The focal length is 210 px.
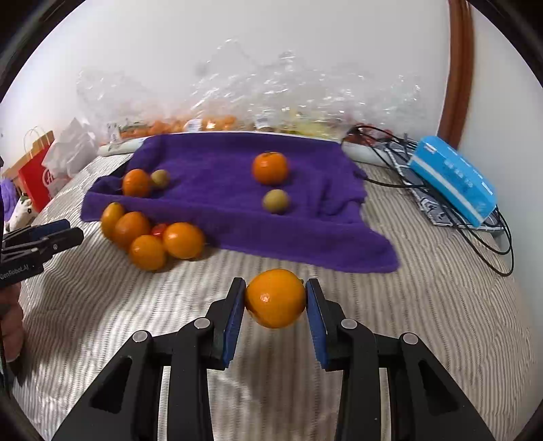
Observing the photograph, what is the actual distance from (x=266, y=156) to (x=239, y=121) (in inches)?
8.32

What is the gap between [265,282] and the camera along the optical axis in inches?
4.18

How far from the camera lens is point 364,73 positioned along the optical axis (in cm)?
35.0

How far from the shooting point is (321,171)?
284mm

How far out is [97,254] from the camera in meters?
0.170

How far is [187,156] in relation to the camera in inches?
12.72

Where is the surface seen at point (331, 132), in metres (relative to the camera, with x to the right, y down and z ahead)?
(0.094, -0.167, 0.317)

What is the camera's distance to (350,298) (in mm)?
153

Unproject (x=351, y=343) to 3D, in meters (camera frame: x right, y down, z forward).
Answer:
(0.028, 0.041, 0.065)

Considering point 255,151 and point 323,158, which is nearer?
point 323,158

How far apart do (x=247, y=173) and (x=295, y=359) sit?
23.4cm

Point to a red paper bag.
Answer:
[34,179]

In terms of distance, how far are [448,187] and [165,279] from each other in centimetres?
37.3

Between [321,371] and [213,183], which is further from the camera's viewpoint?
[213,183]

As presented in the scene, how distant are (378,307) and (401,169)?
0.242 metres

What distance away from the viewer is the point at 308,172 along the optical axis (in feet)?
0.926

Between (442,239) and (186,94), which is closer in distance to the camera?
(442,239)

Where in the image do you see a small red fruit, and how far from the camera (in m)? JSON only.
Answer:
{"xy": [159, 230], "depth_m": 0.175}

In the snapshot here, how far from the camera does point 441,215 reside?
0.217m

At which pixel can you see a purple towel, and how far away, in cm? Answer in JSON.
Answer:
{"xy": [221, 159], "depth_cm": 31.2}

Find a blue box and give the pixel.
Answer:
(455, 179)
